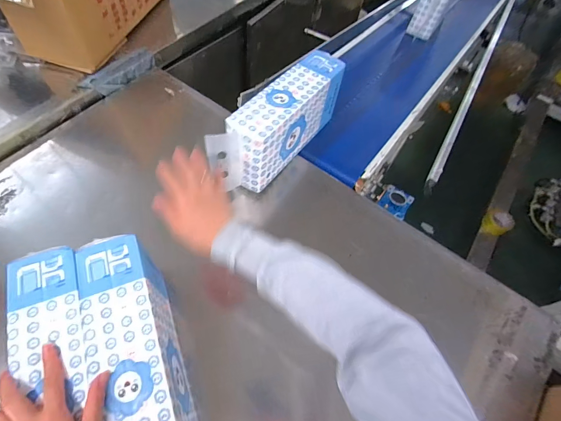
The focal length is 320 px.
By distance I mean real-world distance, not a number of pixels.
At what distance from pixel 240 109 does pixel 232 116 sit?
1.02 inches

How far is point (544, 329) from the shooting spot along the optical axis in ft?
2.031

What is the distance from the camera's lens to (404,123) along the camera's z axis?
894 millimetres

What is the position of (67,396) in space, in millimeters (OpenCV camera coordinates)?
(-252, 219, 372)

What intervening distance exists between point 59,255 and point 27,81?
2.364 ft

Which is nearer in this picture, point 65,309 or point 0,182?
point 65,309

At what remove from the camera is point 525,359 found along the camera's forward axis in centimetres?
59.4

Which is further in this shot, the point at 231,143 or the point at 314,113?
the point at 314,113

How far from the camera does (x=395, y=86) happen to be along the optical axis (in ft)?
3.308

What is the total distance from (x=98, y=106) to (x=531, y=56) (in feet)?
6.775

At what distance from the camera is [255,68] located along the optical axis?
1.271 m

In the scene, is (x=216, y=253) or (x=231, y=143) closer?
(x=216, y=253)

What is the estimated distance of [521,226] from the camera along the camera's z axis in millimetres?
1605

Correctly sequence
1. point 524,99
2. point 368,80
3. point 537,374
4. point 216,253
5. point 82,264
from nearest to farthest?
point 216,253
point 82,264
point 537,374
point 368,80
point 524,99

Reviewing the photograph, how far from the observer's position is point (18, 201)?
26.01 inches

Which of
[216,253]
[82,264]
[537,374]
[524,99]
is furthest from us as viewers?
[524,99]

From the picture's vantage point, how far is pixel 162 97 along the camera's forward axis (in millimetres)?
837

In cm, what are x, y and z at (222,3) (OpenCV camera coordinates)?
(-22.3, -79.3, 118.8)

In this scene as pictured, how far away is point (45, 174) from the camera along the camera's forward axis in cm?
68.8

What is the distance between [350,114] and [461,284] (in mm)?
509

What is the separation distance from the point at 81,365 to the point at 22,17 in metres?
0.790

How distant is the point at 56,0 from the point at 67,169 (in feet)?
1.183

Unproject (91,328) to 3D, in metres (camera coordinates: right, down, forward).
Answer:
(-0.248, 0.153, 0.412)
